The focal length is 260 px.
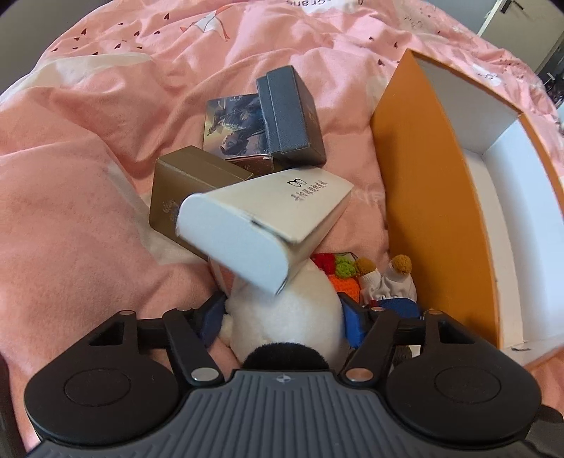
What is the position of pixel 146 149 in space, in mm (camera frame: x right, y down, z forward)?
(-123, -78, 208)

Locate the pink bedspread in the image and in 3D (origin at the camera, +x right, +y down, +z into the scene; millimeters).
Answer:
(88, 211), at (-100, -13, 110)

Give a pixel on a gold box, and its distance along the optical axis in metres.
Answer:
(187, 187), 0.155 metres

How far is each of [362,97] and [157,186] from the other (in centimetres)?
26.3

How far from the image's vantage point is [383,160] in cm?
27.9

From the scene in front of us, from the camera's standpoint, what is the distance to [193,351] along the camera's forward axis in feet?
0.237

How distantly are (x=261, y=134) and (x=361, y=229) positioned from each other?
12.6cm

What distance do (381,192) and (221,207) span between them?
0.210m

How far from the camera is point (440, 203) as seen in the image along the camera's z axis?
0.594ft

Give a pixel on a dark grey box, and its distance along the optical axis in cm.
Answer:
[289,116], 20.8 cm

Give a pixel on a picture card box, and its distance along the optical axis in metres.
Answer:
(236, 130), 0.231 metres

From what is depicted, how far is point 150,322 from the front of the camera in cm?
8.8

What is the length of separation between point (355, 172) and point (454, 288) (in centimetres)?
16.1

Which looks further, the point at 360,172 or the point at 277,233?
the point at 360,172

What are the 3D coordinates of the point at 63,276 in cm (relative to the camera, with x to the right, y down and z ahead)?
(-8.9, 1.5, 8.0)

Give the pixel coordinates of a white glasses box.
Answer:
(268, 226)

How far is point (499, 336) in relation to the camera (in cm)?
11.1

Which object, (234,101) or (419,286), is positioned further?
(234,101)

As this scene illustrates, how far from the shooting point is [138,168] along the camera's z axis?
0.206 m

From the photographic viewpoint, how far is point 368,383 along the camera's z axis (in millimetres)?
59

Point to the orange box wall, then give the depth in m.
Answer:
(430, 197), 0.194 m

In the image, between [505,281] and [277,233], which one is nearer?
[277,233]

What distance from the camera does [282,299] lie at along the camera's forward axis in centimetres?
12.6
